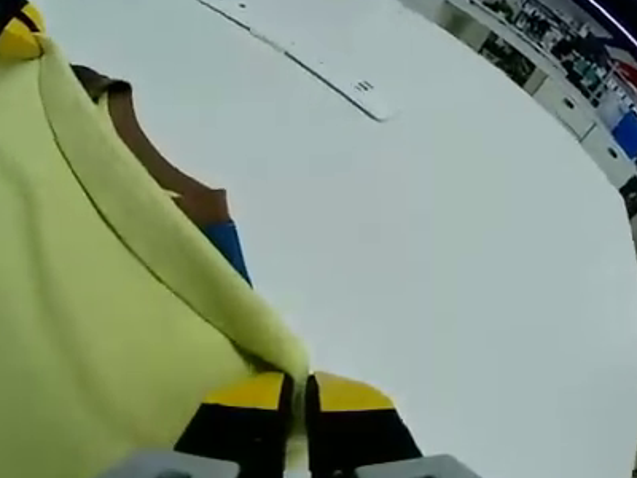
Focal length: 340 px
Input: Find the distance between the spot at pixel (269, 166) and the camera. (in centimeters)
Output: Close to 19.6 centimeters.
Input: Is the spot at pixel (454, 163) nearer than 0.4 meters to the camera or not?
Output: Yep
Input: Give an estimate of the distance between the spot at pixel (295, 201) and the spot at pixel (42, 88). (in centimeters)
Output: They're about 18.6 centimeters apart.
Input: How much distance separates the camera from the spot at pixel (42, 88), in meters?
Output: Estimated at 0.147 meters.
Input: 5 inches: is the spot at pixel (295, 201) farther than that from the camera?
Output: Yep
